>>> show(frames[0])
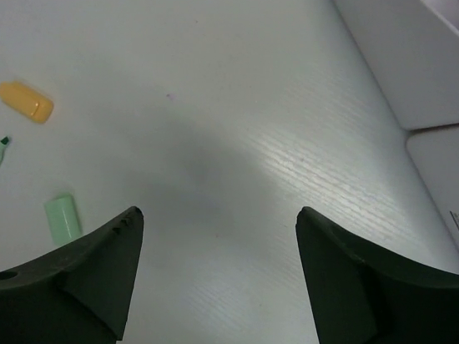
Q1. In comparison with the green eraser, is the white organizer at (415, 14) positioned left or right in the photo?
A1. Right

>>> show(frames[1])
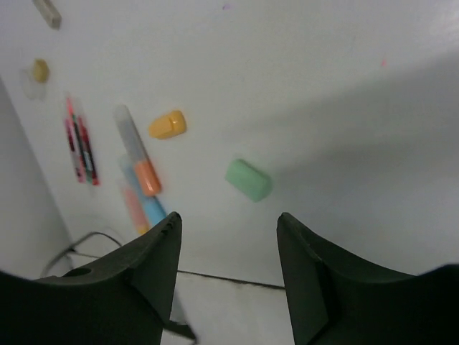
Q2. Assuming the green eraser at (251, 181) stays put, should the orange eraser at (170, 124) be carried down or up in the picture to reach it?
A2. Down

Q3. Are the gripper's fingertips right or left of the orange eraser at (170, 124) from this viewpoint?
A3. Right

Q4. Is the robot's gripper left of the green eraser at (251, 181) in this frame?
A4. Yes

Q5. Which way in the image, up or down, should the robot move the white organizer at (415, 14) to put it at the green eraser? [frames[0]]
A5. Down

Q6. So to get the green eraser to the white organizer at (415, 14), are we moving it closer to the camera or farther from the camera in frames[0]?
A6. Closer

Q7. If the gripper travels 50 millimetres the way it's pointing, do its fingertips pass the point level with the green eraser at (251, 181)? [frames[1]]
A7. No

